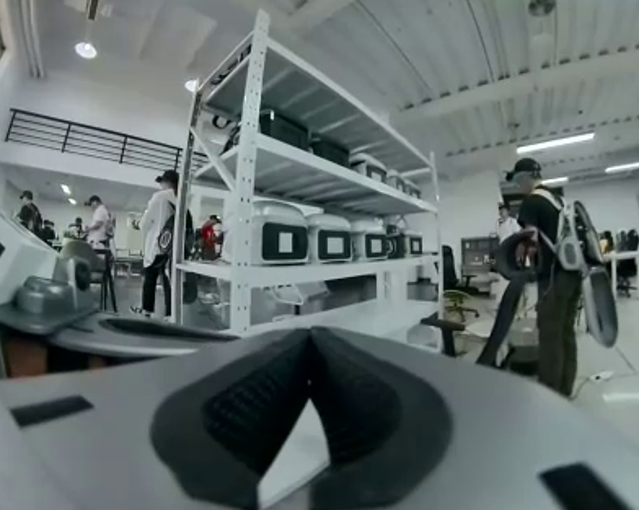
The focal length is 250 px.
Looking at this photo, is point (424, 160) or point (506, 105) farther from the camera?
point (506, 105)

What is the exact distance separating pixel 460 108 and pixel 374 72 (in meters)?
1.148

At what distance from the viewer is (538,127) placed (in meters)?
2.749

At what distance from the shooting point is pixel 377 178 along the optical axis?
148.3 centimetres

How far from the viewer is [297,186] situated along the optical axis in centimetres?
127.7

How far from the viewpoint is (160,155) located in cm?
516.1

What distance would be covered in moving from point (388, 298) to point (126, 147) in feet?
21.068

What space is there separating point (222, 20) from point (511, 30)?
7.910 feet

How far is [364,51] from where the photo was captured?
1758 millimetres

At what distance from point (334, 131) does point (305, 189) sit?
0.462 meters

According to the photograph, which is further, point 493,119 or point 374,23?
point 493,119

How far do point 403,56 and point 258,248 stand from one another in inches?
89.62

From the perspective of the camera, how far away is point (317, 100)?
1077 millimetres

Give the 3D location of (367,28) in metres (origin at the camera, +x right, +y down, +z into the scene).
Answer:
(0.422, -1.837, 1.473)

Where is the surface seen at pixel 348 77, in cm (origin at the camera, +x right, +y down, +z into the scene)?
(29.7, -172.6, 200.2)

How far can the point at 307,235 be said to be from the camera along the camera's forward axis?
3.519ft

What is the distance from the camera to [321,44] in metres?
1.681

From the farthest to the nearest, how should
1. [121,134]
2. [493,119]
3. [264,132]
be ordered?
[121,134] > [493,119] > [264,132]

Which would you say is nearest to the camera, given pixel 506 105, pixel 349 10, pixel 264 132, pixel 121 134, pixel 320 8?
pixel 264 132

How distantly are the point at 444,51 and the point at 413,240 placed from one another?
1.812 meters

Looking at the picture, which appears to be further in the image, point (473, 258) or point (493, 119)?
point (473, 258)

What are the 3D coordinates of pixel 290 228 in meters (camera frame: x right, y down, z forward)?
(-0.116, -0.104, 0.996)

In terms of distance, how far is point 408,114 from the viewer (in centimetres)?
271.6
